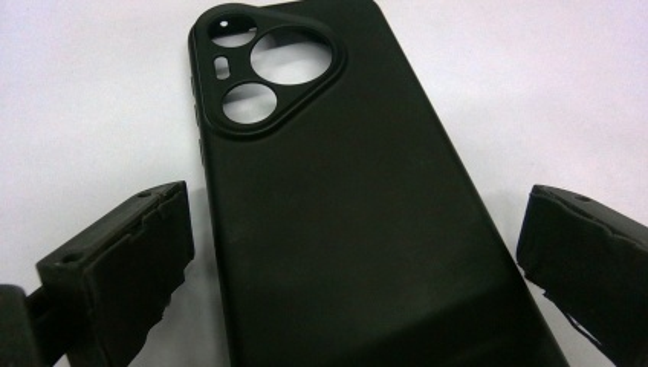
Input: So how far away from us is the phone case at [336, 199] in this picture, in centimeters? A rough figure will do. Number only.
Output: 9
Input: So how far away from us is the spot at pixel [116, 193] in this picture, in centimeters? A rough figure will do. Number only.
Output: 10
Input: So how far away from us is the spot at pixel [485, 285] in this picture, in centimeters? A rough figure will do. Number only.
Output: 8
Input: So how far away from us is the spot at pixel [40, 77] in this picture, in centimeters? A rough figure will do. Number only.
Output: 13
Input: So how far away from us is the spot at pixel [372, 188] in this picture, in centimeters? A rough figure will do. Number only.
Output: 9
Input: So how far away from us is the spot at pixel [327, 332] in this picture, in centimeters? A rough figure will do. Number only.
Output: 8
